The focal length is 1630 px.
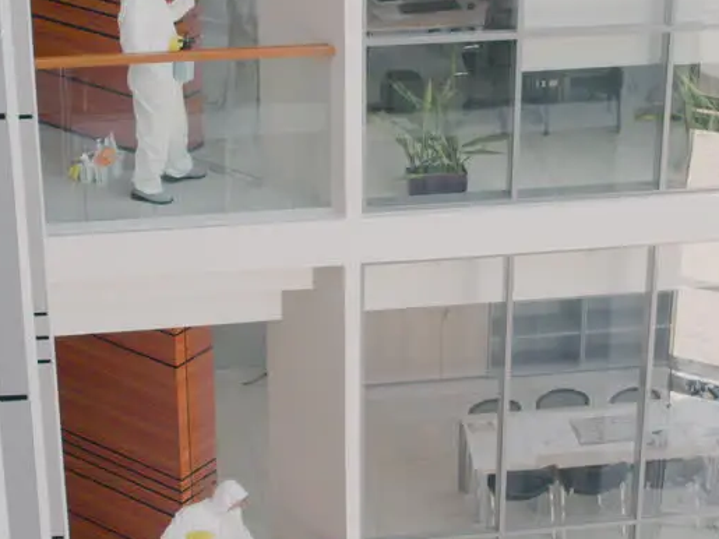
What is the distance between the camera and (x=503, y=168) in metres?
9.49

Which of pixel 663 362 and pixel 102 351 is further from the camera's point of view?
pixel 102 351

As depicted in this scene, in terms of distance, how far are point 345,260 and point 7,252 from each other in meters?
4.74

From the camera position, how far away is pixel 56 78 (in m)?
9.04

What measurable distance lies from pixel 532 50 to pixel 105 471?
5.10 meters

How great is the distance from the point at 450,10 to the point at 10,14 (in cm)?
373

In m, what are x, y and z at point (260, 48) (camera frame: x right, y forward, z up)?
(-0.55, 9.08, 1.24)

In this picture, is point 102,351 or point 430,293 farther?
point 102,351

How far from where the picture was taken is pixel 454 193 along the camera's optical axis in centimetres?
950

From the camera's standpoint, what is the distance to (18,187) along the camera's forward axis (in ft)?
16.1

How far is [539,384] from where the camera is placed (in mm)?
10157

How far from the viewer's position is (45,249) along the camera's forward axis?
883cm

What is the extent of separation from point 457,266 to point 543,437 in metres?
1.34

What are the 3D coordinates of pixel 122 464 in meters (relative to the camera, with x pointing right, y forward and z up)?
(-1.77, 12.32, -1.45)

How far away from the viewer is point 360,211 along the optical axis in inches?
367

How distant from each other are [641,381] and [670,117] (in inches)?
67.1

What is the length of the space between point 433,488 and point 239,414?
1840 mm

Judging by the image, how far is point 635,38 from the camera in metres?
9.42

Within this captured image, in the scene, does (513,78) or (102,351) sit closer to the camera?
(513,78)

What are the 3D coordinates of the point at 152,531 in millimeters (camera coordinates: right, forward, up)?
(-1551, 12396, -1964)

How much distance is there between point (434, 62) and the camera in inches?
364
